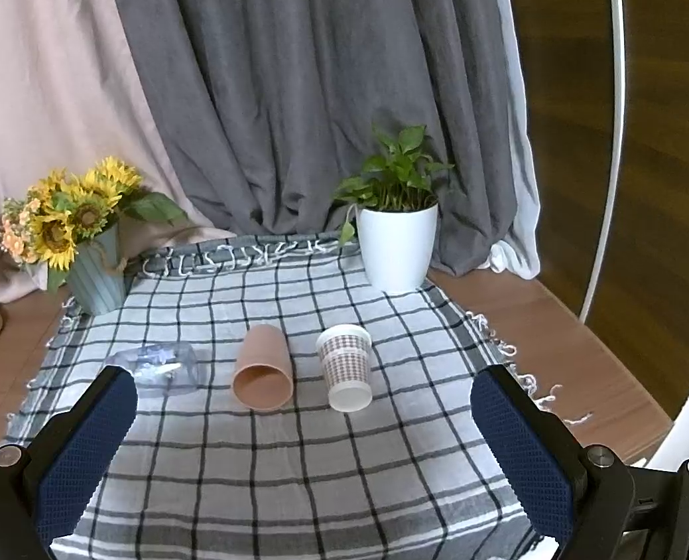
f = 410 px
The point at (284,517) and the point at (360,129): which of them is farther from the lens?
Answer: the point at (360,129)
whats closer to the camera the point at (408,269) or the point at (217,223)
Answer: the point at (408,269)
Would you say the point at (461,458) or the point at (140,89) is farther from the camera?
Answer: the point at (140,89)
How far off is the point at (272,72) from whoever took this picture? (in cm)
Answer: 64.7 centimetres
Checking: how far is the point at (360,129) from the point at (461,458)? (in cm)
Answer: 59.8 centimetres
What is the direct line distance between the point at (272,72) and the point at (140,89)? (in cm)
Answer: 28.1 centimetres
